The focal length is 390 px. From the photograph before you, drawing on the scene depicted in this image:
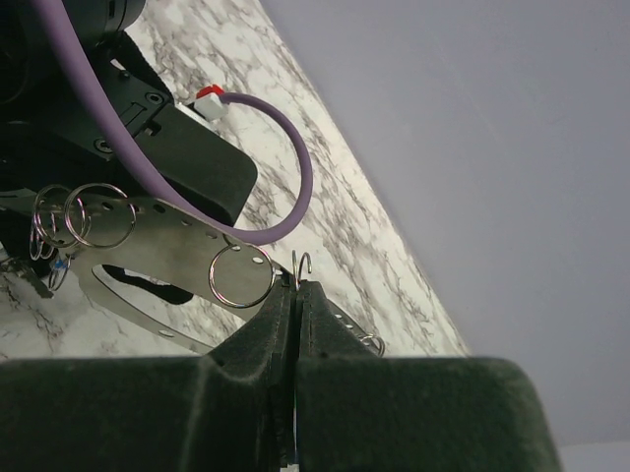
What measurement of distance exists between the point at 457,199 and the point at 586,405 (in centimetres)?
43.4

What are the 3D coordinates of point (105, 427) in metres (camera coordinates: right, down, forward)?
(-0.016, 0.015, 0.030)

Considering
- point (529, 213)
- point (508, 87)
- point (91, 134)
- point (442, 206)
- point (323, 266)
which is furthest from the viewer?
point (442, 206)

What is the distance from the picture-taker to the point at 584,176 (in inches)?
22.91

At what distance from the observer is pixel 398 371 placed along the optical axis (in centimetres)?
3.2

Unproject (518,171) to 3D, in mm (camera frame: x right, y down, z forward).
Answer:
(330, -111, 632)

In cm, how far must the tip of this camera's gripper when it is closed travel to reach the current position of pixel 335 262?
43.9

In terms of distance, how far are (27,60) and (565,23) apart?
0.663m

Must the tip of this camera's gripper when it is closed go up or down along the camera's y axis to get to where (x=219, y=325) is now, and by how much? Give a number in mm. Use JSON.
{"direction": "down", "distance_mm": 72}

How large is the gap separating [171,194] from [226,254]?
0.030m

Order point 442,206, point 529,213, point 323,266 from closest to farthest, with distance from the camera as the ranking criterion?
point 323,266, point 529,213, point 442,206

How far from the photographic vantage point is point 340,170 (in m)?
0.717

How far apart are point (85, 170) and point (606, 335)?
0.766 metres

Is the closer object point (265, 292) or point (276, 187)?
point (265, 292)

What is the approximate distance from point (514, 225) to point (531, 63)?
0.844 ft

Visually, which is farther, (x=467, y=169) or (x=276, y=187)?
(x=467, y=169)

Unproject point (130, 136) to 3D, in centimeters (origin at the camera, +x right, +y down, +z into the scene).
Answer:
(-6.6, -3.6, 13.6)

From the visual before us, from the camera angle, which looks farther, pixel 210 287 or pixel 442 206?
pixel 442 206

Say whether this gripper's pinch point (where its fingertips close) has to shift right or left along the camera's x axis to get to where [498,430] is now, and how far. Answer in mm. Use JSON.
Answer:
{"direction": "right", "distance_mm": 20}

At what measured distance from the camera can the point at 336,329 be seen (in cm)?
9.2

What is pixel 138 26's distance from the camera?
51.1cm

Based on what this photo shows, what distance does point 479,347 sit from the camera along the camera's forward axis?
2.498 ft

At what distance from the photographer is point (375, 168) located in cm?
77.4

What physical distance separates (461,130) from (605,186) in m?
0.233

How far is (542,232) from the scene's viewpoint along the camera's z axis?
2.090 feet

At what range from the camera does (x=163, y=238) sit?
5.99 inches

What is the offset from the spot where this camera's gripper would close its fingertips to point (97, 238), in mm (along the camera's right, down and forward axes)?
(-86, -20, 11)
